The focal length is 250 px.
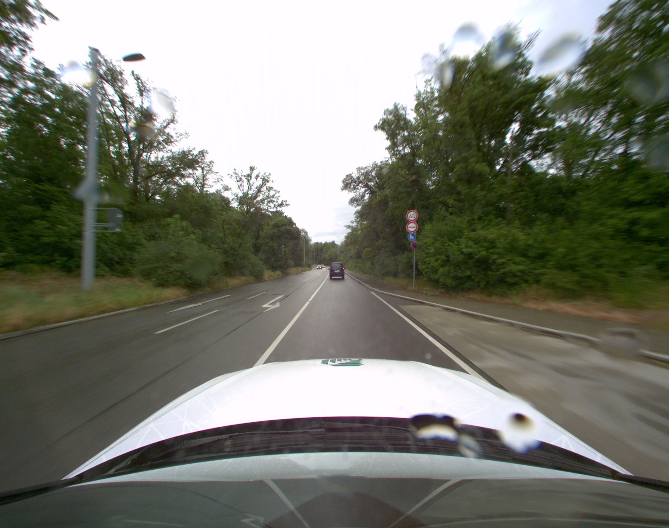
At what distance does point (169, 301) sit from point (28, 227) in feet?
36.5

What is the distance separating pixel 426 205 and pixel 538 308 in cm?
883

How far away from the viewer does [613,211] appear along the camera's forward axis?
26.4ft

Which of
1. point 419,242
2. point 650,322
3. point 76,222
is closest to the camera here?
point 650,322

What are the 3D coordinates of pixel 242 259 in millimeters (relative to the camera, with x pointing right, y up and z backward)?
(-8328, 394, -23045)

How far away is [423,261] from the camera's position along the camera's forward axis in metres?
12.7

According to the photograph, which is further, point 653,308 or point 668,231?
point 668,231

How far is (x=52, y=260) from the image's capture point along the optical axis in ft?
46.6

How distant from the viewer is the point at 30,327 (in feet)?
20.1

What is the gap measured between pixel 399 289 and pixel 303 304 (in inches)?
254

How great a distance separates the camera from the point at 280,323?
6.82m

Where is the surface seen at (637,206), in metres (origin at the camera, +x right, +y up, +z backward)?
(9.70, 1.80, -7.93)

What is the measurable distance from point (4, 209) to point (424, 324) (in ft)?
72.8

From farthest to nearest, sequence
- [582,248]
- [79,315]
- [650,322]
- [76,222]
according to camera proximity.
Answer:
1. [76,222]
2. [582,248]
3. [79,315]
4. [650,322]

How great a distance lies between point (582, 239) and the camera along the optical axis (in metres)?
8.94

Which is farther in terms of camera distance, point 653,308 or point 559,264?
point 559,264

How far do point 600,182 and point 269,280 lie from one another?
2439 cm

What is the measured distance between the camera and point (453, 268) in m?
11.0

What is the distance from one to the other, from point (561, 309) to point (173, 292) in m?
14.6

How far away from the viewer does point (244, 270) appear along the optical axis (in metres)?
23.2

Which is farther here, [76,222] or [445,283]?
[76,222]

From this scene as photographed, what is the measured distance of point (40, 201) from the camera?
16.3 meters

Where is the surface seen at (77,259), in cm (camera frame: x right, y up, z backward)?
(-1474, 26, -1478)
